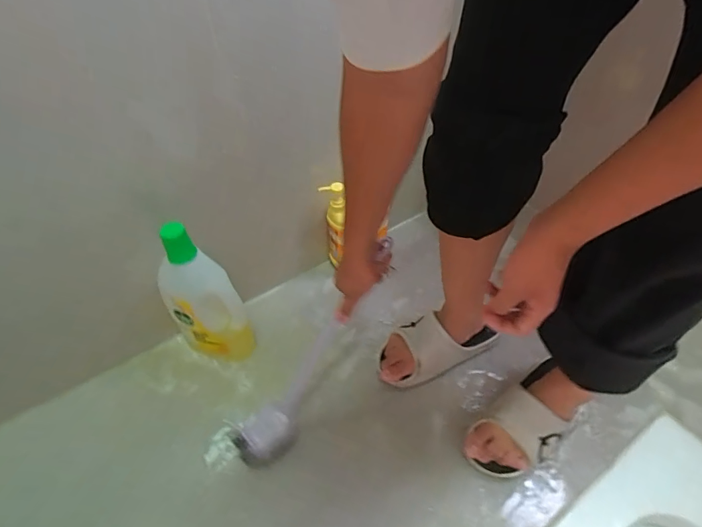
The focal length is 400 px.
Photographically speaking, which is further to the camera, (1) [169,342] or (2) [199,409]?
(1) [169,342]

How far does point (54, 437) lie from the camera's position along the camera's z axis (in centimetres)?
70.1

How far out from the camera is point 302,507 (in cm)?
69.3

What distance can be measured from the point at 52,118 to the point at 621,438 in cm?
95.2

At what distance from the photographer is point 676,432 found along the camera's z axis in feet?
2.403

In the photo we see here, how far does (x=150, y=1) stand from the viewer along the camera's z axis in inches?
17.24

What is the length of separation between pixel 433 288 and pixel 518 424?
41.0 cm

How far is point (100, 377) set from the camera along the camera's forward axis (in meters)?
0.783

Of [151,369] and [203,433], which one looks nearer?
[203,433]

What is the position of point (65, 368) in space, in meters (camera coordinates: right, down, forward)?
(-0.532, 0.198, 0.720)

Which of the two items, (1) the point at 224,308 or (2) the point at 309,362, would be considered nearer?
(1) the point at 224,308

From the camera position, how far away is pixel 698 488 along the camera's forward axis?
67.0 centimetres

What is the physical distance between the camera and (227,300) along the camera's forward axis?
0.727m

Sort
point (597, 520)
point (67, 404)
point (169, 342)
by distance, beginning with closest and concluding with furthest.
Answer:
point (597, 520) < point (67, 404) < point (169, 342)

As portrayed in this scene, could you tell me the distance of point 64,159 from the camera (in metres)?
0.346

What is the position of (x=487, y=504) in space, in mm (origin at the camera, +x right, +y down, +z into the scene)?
(229, 409, 650)

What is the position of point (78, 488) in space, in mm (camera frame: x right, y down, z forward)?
(-469, 388, 653)

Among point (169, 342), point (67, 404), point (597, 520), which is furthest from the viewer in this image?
point (169, 342)

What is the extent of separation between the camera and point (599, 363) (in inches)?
22.31

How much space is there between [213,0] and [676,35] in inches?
20.71

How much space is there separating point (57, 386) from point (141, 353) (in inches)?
6.01

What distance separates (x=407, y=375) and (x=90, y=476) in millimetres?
598

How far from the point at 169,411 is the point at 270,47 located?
67.1 centimetres
